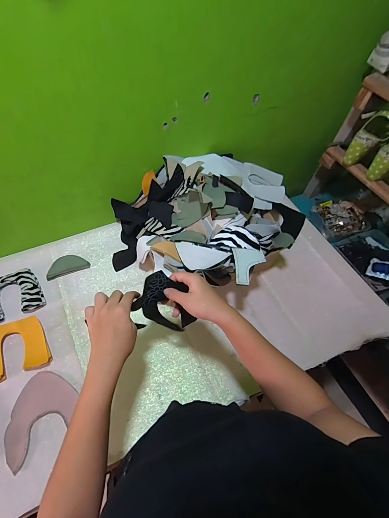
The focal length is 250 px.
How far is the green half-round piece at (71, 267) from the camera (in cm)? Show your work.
Endpoints: (46, 277), (90, 263)
Real size ≈ 13.1 cm
Size in pixels = √((90 - 46)² + (277 - 263)²) = 46 px
Distance = focal length × real size / size in pixels = 250 × 13.1 / 46 = 71.2 cm
